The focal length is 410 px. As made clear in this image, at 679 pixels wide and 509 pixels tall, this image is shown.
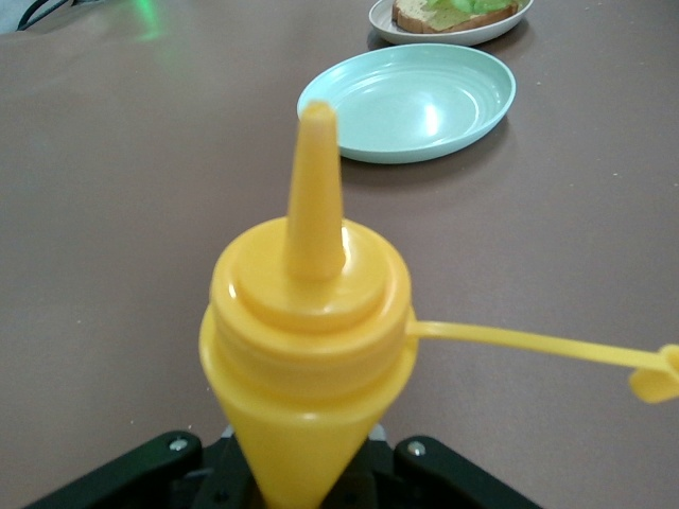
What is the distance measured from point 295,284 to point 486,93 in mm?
378

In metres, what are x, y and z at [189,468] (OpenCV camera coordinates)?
(-0.039, 0.055, 0.105)

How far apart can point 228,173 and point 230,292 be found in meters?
0.329

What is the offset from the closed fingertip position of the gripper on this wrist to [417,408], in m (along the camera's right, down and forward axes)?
(0.050, 0.019, 0.048)

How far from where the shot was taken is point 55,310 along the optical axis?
0.298 m

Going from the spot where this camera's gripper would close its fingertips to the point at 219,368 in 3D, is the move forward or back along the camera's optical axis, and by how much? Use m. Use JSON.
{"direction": "back", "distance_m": 0.085}

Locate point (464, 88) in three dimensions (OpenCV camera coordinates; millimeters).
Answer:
(119, -164, 399)

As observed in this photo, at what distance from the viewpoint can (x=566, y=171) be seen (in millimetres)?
311

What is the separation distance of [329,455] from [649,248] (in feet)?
0.870

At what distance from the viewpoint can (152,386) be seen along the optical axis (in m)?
0.244

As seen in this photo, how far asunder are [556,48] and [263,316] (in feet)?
1.651

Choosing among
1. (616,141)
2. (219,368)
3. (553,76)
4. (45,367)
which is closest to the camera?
(219,368)

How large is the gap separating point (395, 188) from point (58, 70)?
2.044ft

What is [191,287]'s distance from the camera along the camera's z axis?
0.292 metres

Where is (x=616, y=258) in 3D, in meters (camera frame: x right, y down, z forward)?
(0.171, 0.001, 0.253)

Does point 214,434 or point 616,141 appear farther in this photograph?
point 616,141

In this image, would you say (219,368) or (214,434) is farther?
(214,434)

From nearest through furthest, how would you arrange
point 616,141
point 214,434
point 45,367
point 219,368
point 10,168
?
1. point 219,368
2. point 214,434
3. point 45,367
4. point 616,141
5. point 10,168

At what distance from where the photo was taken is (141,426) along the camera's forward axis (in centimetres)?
22.8

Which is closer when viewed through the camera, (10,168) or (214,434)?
(214,434)

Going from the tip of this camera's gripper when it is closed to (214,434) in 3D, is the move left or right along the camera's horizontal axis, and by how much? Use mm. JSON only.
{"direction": "left", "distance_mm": 58}

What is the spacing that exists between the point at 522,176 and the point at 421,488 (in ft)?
0.895

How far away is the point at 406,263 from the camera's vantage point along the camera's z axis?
0.908 ft

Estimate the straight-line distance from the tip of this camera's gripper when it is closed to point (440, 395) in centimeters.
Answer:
8.2

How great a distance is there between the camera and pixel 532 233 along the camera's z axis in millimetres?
276

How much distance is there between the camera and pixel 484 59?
40.2cm

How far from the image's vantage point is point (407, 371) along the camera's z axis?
0.084 meters
